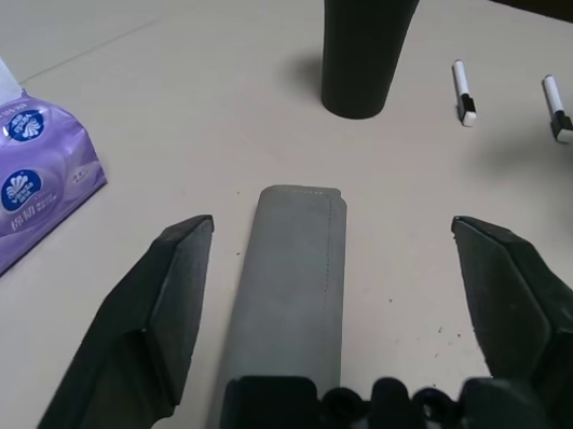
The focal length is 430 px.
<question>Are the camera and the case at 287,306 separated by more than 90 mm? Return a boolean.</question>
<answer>True</answer>
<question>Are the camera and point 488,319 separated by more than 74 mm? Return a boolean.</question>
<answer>True</answer>
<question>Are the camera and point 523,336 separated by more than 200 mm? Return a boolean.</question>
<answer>False</answer>
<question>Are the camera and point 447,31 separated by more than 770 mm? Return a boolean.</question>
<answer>False</answer>
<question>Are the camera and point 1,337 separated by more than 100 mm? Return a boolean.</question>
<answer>True</answer>
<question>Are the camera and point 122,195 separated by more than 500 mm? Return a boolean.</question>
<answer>False</answer>
